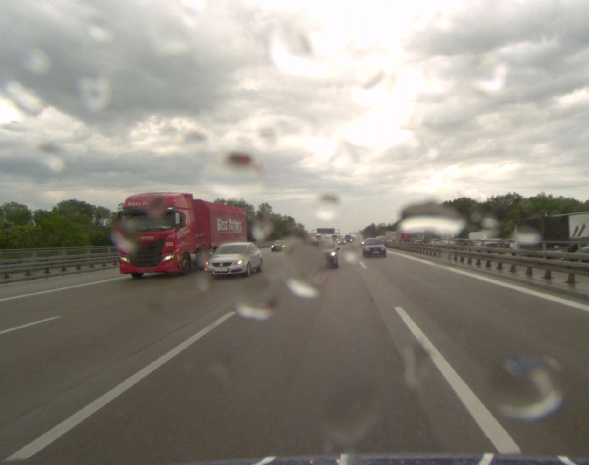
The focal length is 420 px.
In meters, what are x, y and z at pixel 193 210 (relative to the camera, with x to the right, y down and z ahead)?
(-4.72, -1.02, 21.23)

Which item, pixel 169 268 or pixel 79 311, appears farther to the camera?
pixel 169 268

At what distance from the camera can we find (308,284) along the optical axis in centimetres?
1484

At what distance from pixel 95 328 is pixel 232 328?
286 cm

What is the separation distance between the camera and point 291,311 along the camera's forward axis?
9.81 metres

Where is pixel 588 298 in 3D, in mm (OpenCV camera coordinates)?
(6873, 1536, 9102)

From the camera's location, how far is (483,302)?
32.0 ft

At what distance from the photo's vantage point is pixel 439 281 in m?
14.7

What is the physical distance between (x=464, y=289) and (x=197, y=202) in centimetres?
1595

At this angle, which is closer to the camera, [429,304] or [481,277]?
[429,304]

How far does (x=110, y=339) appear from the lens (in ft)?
25.4

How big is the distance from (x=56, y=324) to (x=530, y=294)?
11.4 m

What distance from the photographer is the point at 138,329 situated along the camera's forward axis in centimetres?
856

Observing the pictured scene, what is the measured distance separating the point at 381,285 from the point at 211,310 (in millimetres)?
6133

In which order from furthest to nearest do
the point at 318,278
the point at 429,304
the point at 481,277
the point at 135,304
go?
the point at 318,278, the point at 481,277, the point at 135,304, the point at 429,304

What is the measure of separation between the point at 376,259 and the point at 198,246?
41.9ft

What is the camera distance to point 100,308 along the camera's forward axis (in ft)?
37.9

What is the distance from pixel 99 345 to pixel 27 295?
1018cm

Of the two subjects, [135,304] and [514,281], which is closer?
[135,304]

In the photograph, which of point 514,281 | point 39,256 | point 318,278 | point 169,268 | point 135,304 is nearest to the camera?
point 135,304

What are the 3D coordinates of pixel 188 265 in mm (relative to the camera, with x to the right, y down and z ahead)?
(-4774, 1553, 20317)

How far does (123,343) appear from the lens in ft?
24.5

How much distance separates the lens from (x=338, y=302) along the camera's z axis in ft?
35.5
